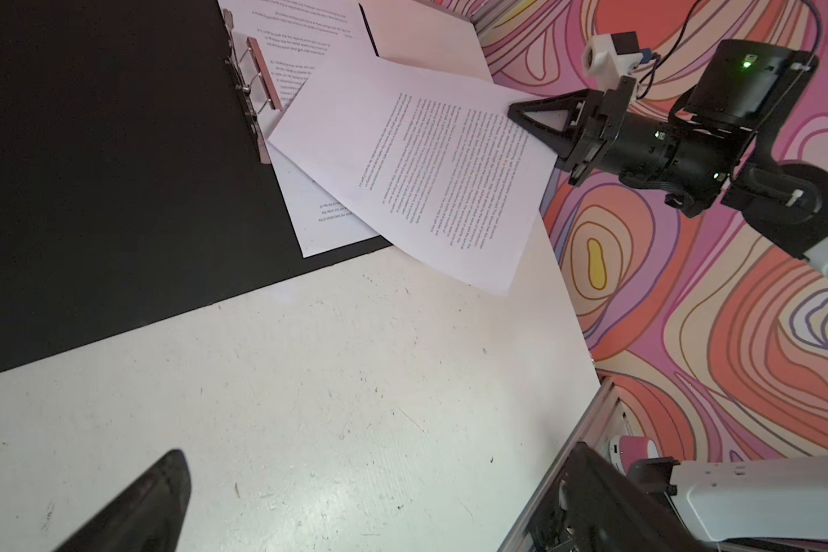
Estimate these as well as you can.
Say whether the metal spine clip located at <245, 83> is less than 17cm from the pincer tips.
no
